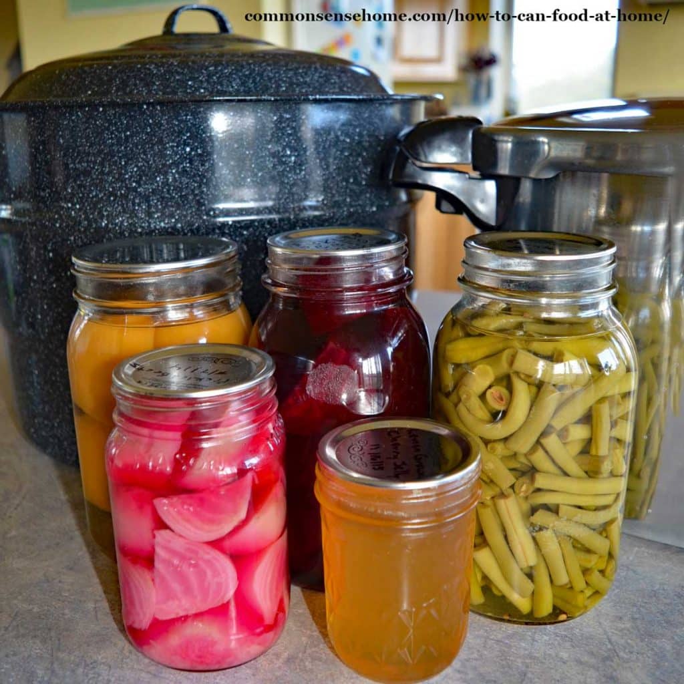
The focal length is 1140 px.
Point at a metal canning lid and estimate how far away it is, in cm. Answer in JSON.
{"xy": [155, 269], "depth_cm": 55.9}
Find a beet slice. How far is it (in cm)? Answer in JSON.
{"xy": [206, 639], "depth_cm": 51.0}
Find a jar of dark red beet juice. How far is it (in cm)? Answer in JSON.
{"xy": [336, 353], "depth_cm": 54.4}
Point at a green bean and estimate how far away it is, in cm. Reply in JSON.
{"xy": [503, 550], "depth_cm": 53.6}
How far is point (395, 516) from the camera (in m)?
0.483
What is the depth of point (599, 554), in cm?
54.6
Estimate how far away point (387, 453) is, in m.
0.503
